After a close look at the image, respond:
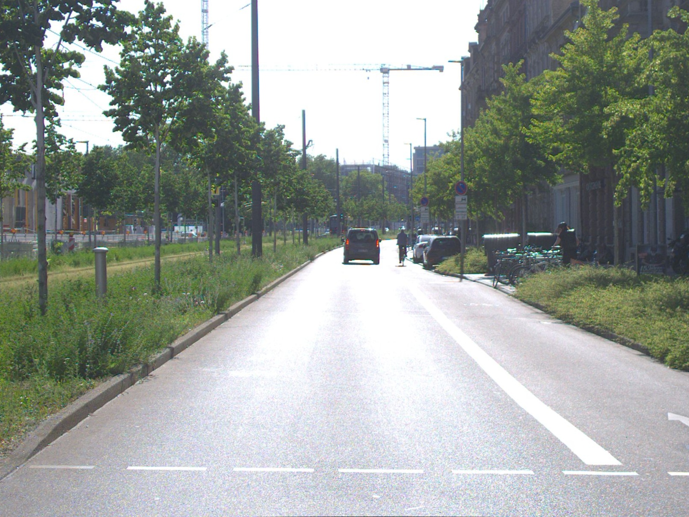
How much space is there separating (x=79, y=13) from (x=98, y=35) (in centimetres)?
37

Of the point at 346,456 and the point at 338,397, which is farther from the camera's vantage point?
the point at 338,397

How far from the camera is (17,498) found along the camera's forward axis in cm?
852

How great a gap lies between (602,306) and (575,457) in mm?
15541

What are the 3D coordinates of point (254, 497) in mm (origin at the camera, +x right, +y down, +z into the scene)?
(-526, 1388, 8633)

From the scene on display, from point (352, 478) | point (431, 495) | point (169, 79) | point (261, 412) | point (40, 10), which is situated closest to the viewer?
point (431, 495)

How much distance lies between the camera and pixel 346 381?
15.6m

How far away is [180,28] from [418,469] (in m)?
17.6

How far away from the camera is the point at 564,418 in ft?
41.5

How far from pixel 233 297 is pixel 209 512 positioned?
17989 mm

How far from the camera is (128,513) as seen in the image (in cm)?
821

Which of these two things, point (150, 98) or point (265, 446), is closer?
point (265, 446)

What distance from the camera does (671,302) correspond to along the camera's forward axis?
23857mm

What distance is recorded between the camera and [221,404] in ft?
43.9

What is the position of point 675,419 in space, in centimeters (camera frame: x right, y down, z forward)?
(287, 139, 1271)

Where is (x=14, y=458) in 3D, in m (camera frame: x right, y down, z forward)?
(-2.22, 1.34, 9.99)

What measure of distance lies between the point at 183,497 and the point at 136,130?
18555mm

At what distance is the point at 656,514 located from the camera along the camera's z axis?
8316mm

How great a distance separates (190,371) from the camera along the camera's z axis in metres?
16.3

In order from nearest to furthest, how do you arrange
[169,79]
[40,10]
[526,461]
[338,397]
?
1. [526,461]
2. [338,397]
3. [40,10]
4. [169,79]

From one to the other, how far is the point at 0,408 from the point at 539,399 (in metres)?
5.28

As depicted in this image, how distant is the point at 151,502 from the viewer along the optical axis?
27.8 ft

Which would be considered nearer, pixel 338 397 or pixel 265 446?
pixel 265 446
